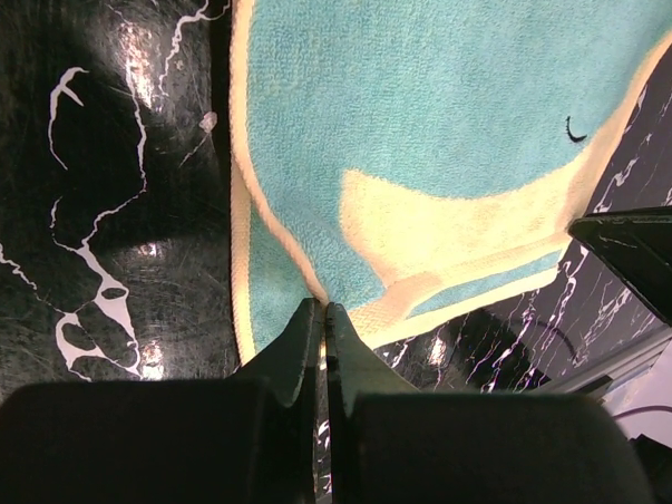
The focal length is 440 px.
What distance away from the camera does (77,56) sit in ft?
0.36

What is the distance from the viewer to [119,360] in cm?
15.9

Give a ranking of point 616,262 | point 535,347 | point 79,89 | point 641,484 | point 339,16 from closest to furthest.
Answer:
1. point 641,484
2. point 79,89
3. point 339,16
4. point 616,262
5. point 535,347

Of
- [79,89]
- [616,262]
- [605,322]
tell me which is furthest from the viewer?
[605,322]

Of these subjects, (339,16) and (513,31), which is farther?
(513,31)

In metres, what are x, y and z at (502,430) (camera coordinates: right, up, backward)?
(0.012, -0.013, -0.032)

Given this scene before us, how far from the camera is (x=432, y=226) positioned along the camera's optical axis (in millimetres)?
208

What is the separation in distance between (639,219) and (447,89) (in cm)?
16.1

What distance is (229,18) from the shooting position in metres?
0.12

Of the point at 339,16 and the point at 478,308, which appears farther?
the point at 478,308

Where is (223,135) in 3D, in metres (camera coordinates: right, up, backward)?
(-0.037, 0.038, -0.141)

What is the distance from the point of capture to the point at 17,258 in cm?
12.4

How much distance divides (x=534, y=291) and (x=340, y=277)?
8.00 inches

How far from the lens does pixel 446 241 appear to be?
21.9cm

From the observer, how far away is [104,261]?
0.14 m

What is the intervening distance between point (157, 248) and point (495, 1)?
6.04 inches

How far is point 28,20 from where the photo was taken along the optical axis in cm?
10.1

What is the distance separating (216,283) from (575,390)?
50.3 centimetres

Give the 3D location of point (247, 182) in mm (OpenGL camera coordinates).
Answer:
(-30, 24, -148)

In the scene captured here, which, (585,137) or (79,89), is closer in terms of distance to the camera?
(79,89)

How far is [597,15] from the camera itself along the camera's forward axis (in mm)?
197

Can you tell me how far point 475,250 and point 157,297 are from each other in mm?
164

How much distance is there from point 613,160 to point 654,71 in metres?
0.06
